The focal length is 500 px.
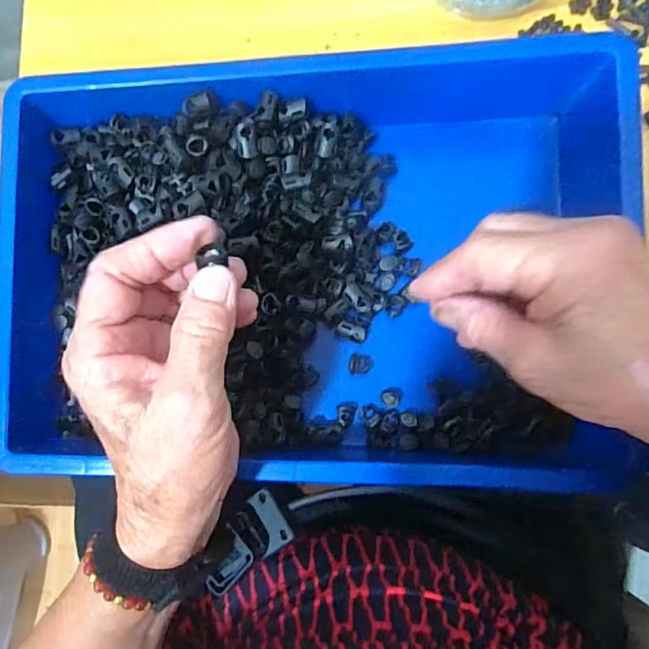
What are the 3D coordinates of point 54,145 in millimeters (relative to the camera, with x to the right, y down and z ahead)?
(-187, -121, 331)

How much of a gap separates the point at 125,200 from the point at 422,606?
0.315 metres

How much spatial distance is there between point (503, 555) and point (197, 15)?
1.516ft

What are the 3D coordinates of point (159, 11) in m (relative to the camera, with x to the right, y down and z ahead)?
(-0.127, -0.229, 0.382)

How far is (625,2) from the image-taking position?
0.387 m

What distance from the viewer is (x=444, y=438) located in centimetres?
32.4

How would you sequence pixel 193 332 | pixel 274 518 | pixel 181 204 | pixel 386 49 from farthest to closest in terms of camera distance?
pixel 386 49 → pixel 181 204 → pixel 274 518 → pixel 193 332

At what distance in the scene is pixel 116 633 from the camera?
0.717 feet

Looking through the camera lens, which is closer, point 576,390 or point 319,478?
point 576,390

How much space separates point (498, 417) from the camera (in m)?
0.326

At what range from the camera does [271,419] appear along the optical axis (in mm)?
308

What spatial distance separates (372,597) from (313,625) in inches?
1.65

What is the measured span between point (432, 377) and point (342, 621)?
0.163m

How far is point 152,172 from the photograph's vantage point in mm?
314

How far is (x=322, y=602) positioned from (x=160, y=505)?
162 millimetres

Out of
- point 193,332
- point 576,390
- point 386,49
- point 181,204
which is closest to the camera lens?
point 193,332

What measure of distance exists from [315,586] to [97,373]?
21.8 cm

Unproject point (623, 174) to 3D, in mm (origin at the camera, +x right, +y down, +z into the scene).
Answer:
(155, -77, 306)

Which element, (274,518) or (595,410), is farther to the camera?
(274,518)

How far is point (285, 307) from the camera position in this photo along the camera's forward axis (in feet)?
1.035

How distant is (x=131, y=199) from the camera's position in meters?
0.312

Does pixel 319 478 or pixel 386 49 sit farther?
pixel 386 49

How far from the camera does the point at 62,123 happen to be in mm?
332
